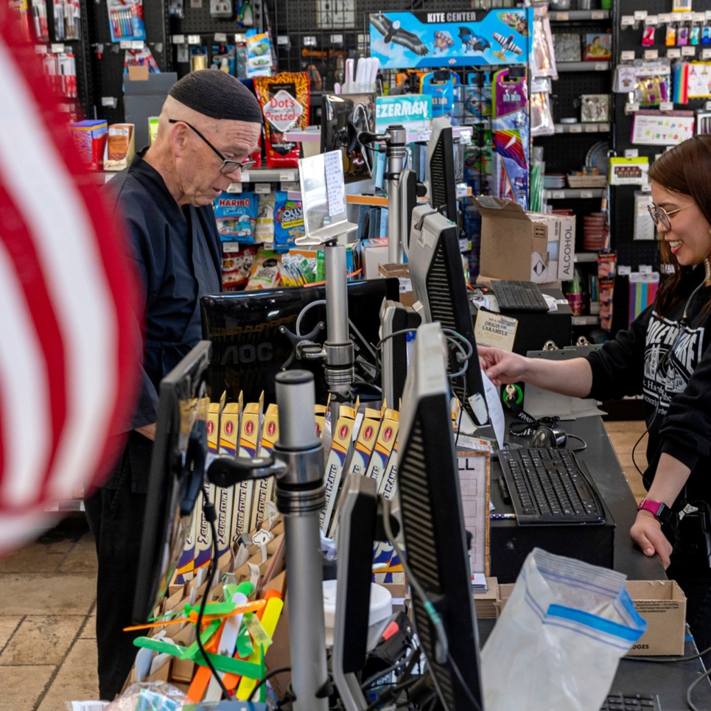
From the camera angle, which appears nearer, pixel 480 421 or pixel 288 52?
pixel 480 421

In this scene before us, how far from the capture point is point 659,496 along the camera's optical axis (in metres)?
1.87

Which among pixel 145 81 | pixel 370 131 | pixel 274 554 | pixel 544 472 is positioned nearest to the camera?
pixel 274 554

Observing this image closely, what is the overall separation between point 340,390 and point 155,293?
0.62 metres

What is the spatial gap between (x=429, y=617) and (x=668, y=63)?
5631mm

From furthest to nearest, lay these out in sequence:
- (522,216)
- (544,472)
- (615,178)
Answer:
1. (615,178)
2. (522,216)
3. (544,472)

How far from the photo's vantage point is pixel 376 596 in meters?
1.16

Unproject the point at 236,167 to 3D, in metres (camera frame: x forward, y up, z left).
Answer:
(2.14, 0.46, 0.29)

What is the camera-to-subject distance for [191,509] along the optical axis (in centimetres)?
86

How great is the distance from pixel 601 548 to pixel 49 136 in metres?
1.51

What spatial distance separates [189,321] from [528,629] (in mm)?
1375

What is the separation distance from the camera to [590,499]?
179 cm

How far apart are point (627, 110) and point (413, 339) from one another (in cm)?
415

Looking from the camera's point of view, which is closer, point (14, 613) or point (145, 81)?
point (14, 613)

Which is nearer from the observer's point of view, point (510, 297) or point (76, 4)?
point (510, 297)

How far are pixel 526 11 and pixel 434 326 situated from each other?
433 centimetres

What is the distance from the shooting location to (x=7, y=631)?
10.8ft

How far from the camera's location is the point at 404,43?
4832mm

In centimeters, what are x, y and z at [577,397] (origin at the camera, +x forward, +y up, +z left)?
(253, -12, -65)

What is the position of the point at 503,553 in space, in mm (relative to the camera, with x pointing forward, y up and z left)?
(1708, -390, -291)

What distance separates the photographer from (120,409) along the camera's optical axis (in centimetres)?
47

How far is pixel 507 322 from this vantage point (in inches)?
103

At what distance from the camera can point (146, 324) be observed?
6.89 feet
